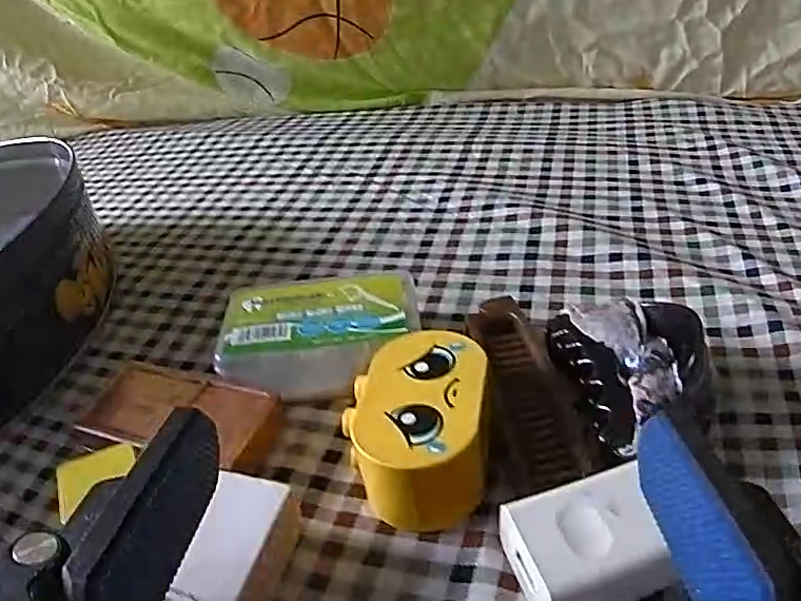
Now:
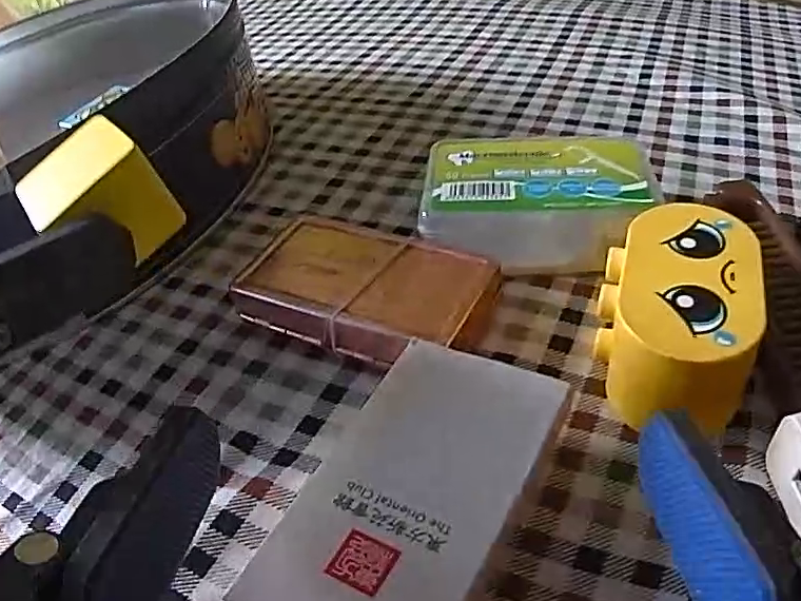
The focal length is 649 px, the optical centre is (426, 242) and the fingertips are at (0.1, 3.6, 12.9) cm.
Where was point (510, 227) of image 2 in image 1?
[290, 362]
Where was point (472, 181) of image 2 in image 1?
[257, 326]
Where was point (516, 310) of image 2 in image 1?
[299, 430]
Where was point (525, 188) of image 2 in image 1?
[299, 328]
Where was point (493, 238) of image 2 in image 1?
[276, 373]
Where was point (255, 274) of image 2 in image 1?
[93, 413]
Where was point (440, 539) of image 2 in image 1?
out of view
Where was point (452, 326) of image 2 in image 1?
[234, 450]
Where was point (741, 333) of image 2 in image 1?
[451, 442]
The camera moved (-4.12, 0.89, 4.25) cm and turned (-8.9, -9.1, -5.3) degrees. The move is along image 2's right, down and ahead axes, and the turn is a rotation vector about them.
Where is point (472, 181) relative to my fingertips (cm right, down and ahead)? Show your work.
Match in image 1: (257, 326)
Lens distortion: small
Without the rotation = (257, 326) rotated by (8.9, 9.1, 5.3) degrees = (362, 213)
Shift in x = 362 - 472 = -110 px
Pixels from centre = 362 - 426 = -64 px
Depth = (focal length * move right - pixels from centre * move ahead) / shift = (649 * (-4.12) - (-64) * 4.25) / (-110) = (-2673.88 - (-272)) / (-110) = -2401.88 / (-110) = 21.8 cm
Right of the camera = (x - centre x) * depth / focal length = (472 - 426) * 21.8 / 649 = 1.5 cm
Down from the camera = (y - centre y) * depth / focal length = (181 - 242) * 21.8 / 649 = -2.0 cm
Offset = (right, down, depth) - fingertips = (1.5, -2.0, 21.8) - (0.1, 3.6, 12.9) = (1.4, -5.6, 8.9) cm
Between the fingers? no
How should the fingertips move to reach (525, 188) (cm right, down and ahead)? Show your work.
Match in image 1: (299, 328)
Lens distortion: small
Without the rotation = (299, 328) rotated by (8.9, 9.1, 5.3) degrees = (402, 219)
Shift in x = 402 - 525 = -123 px
Pixels from centre = 402 - 426 = -24 px
Depth = (focal length * move right - pixels from centre * move ahead) / shift = (649 * (-4.12) - (-24) * 4.25) / (-123) = (-2673.88 - (-102)) / (-123) = -2571.88 / (-123) = 20.9 cm
Right of the camera = (x - centre x) * depth / focal length = (525 - 426) * 20.9 / 649 = 3.2 cm
Down from the camera = (y - centre y) * depth / focal length = (188 - 242) * 20.9 / 649 = -1.7 cm
Offset = (right, down, depth) - fingertips = (3.2, -1.7, 20.9) - (0.1, 3.6, 12.9) = (3.1, -5.3, 8.0) cm
Between the fingers? no
